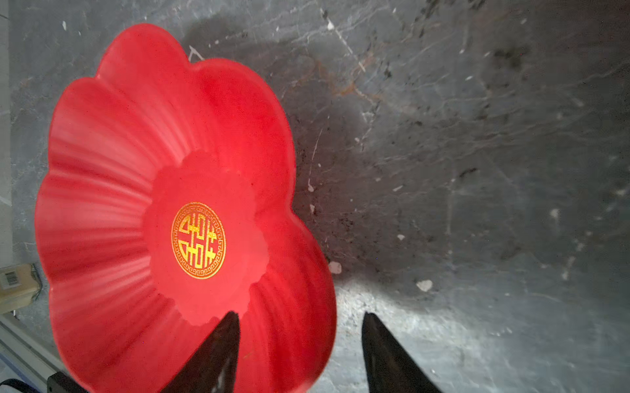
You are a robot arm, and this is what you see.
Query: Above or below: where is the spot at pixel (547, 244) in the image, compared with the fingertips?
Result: above
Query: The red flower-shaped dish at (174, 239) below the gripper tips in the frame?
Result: no
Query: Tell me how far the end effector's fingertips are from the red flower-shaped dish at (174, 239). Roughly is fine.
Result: 6 in
